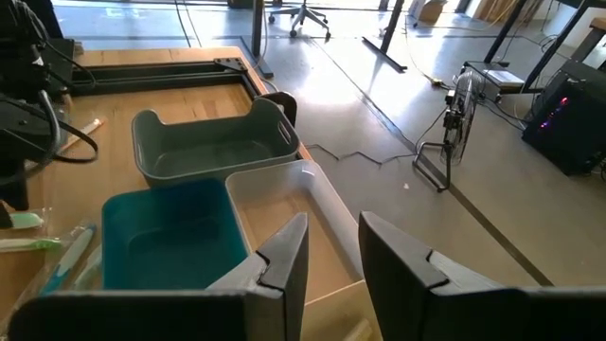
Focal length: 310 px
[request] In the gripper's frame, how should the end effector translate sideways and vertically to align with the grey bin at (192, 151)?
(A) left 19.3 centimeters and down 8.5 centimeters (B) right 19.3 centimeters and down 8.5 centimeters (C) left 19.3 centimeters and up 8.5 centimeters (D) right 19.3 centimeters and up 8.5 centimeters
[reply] (A)
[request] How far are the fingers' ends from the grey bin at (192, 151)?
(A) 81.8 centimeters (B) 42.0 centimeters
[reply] (B)
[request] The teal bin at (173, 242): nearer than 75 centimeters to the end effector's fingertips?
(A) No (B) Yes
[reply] (B)
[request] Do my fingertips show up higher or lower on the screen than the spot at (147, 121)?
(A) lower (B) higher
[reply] (A)
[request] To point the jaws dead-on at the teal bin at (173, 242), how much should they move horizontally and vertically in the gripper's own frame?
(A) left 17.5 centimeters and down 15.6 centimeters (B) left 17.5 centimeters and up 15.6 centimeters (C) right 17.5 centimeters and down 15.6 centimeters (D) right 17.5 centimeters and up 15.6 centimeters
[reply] (A)
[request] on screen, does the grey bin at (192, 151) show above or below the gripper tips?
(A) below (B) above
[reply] (B)
